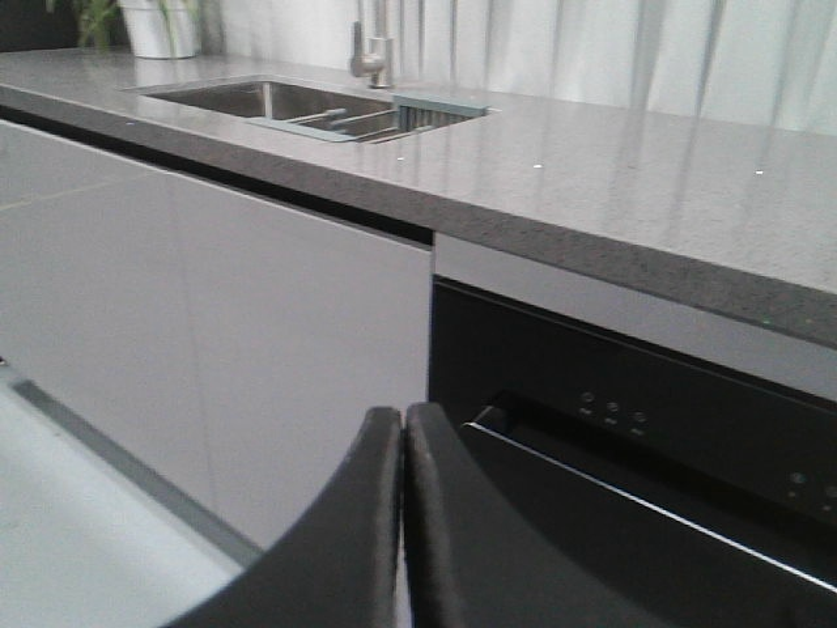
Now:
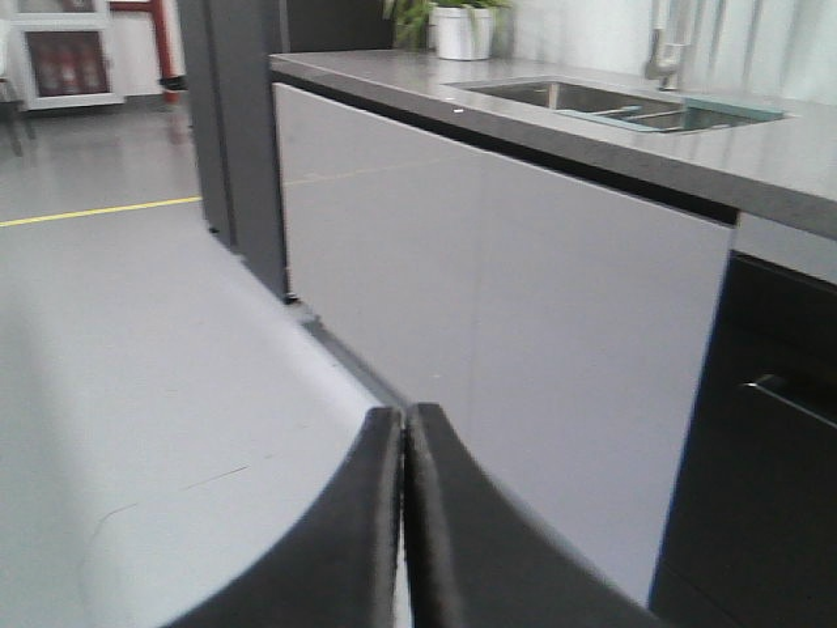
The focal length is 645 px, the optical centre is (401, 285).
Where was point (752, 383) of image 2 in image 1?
[473, 423]
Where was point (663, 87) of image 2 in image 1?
[374, 84]
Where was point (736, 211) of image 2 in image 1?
[431, 231]
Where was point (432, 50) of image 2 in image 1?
[128, 47]
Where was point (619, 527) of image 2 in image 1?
hidden
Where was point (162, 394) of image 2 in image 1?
out of view
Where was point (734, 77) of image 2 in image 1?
[443, 71]
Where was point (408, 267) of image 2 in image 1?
[114, 313]
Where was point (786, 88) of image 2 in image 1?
[491, 79]
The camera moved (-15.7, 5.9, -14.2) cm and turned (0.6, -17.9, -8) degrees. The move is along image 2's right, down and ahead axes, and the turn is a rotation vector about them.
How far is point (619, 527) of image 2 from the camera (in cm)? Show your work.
Match in image 1: hidden, so can't triangulate
Depth ≈ 107.0 cm
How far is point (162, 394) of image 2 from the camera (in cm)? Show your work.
Match in image 1: out of view, so can't triangulate
Depth ≈ 176.1 cm
